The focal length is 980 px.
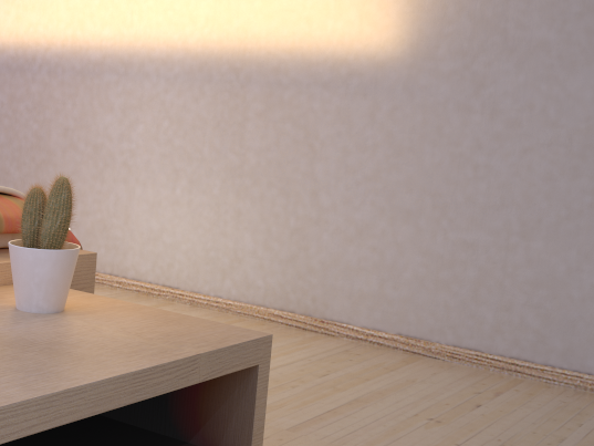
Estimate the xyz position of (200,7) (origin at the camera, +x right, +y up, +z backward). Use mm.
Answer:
(-362, 811, -3662)

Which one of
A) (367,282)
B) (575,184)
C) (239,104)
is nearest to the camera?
(575,184)

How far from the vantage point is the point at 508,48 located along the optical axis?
3107mm

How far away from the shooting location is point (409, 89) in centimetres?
327

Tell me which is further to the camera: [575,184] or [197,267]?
[197,267]

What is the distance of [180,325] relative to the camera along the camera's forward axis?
75.8 inches

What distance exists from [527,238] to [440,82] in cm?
57

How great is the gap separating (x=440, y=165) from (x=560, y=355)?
2.28 ft

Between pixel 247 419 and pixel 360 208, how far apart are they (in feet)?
5.08

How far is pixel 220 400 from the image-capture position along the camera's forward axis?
1.95 meters

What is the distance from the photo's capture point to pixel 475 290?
319 cm

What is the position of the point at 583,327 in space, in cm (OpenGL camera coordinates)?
(85, -31, -303)

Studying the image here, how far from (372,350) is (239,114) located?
39.1 inches

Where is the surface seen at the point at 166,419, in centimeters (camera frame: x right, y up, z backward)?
(-27, -41, -202)

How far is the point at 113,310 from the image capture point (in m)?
2.01

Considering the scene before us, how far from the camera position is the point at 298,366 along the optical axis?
295cm

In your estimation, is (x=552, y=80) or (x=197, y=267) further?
(x=197, y=267)

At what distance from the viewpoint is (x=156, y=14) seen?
12.3 feet

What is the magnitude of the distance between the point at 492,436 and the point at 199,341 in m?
0.97

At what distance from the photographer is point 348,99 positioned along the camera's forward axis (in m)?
3.38

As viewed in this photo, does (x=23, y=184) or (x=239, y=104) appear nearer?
(x=239, y=104)

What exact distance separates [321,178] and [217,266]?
55 cm

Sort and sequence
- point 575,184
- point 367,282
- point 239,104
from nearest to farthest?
point 575,184, point 367,282, point 239,104
